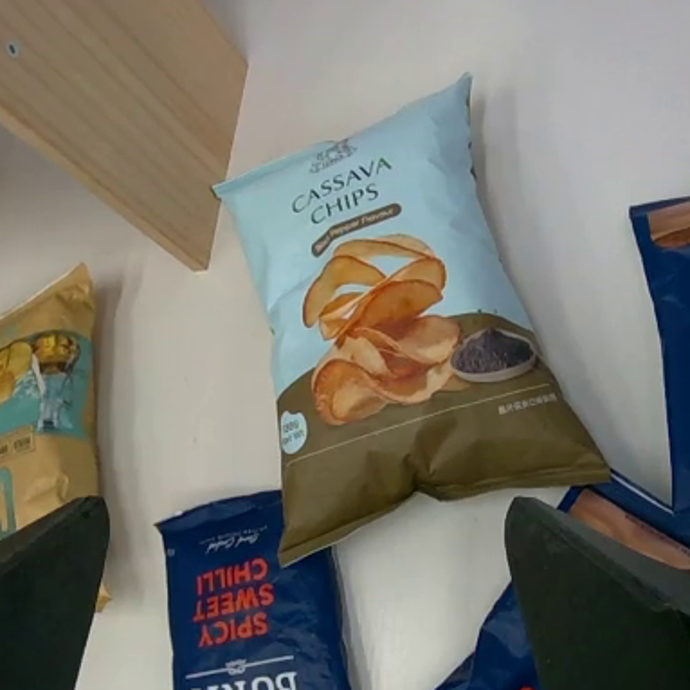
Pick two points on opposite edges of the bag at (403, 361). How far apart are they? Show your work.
True span ≈ 22.6 cm
Edge pixels: (345, 139), (440, 498)
Span in pixels = sqrt((440 - 345)^2 + (498 - 139)^2) = 371 px
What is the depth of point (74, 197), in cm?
67.4
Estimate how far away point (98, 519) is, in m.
0.143
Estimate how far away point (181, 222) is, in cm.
54.0
